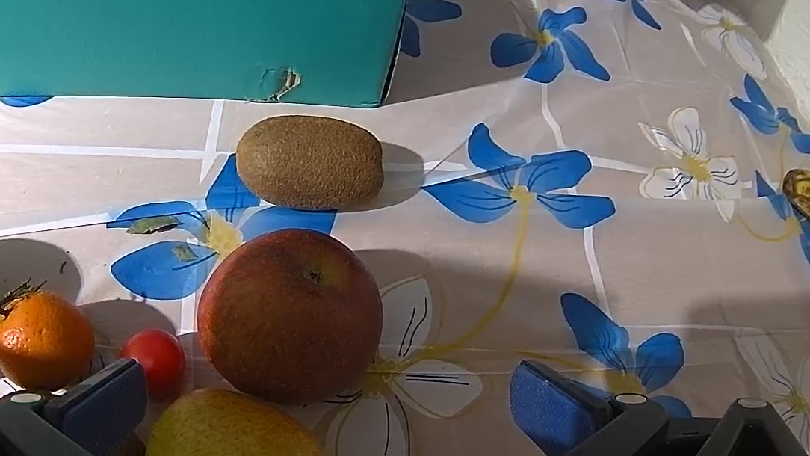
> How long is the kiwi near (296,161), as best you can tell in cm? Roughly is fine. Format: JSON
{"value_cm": 7}
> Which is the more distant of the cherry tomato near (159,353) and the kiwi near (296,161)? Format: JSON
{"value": "kiwi"}
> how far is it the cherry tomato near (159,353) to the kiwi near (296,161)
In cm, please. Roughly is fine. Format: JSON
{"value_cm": 10}
